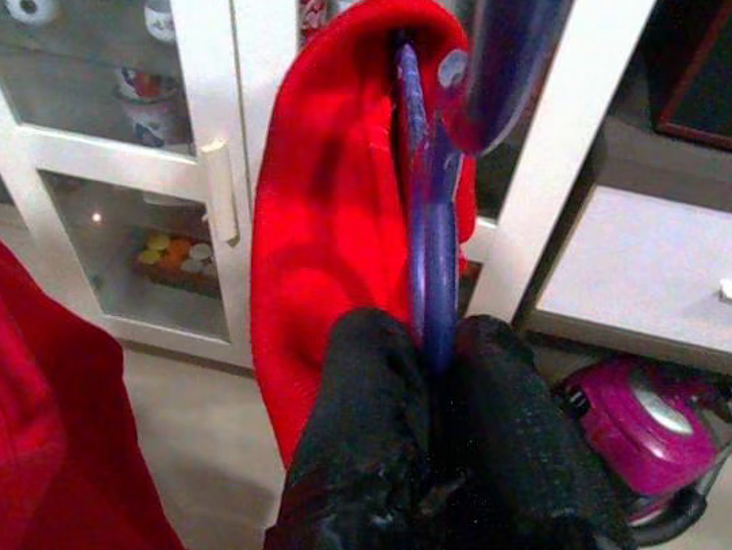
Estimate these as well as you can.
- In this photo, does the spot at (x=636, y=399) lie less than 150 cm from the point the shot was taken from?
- Yes.
